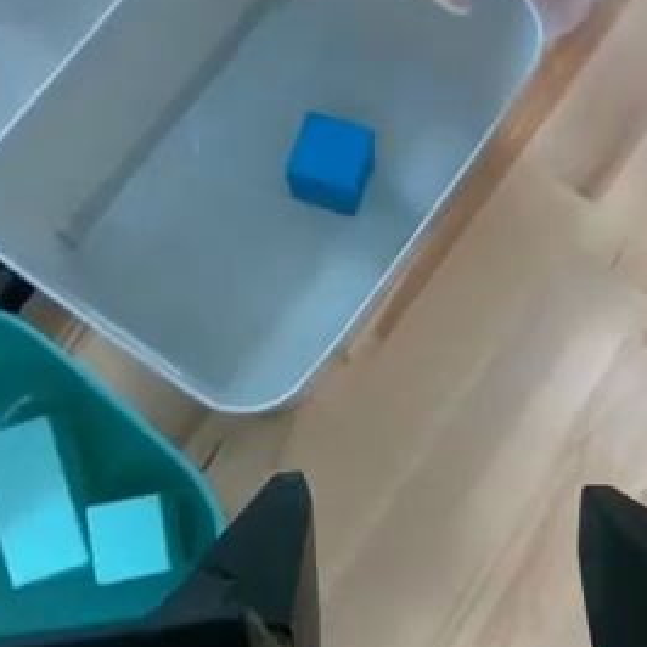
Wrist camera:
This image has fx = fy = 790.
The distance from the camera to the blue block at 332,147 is 333 mm.
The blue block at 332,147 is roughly 34 mm across.
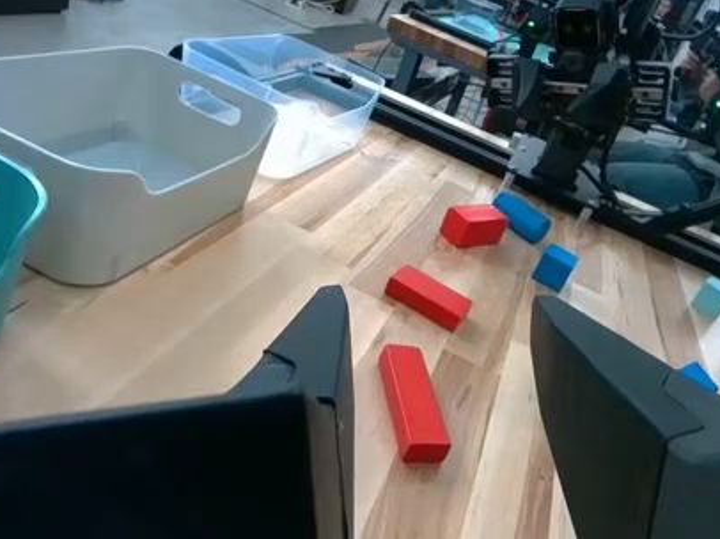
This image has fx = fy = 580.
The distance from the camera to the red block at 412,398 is 322 mm.
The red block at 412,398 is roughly 27 mm across.
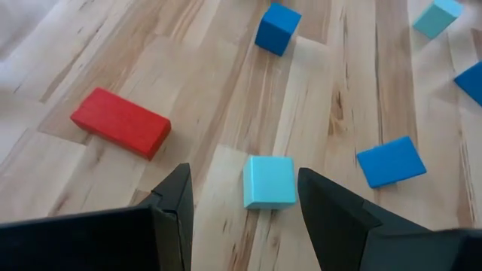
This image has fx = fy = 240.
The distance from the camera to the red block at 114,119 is 169 mm.
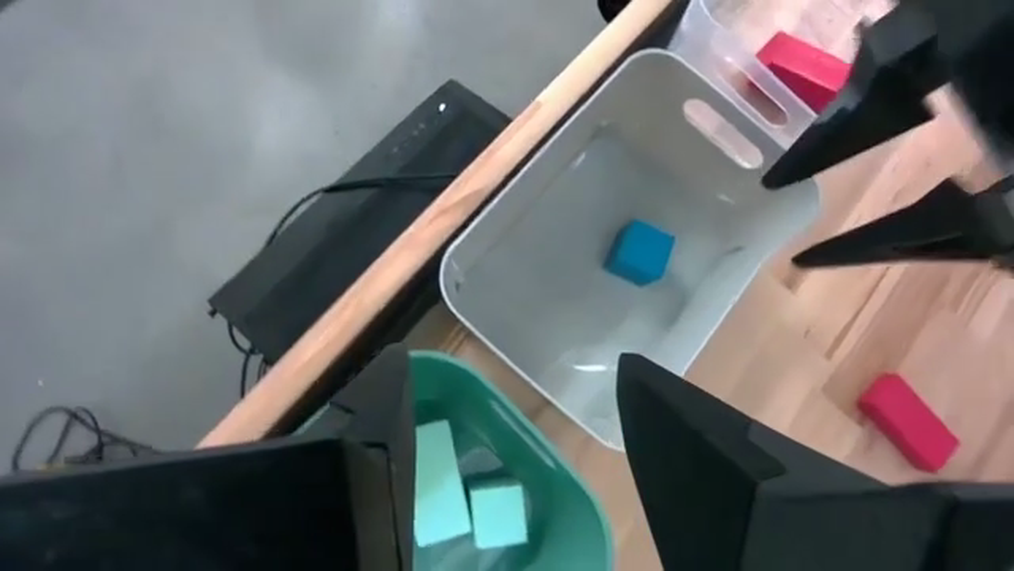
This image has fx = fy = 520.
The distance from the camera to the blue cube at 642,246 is 316 mm.
